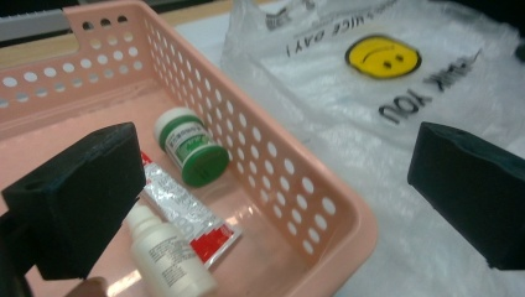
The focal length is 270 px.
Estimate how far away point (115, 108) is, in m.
0.271
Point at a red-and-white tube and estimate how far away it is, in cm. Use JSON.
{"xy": [186, 209], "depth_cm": 18.8}
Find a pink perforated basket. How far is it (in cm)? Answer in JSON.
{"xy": [297, 186], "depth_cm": 14.8}
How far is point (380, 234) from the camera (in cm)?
19.8
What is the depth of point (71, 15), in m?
0.230
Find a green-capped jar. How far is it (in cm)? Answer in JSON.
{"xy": [191, 147], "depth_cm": 19.4}
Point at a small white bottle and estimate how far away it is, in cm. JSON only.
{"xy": [167, 260], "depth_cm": 14.8}
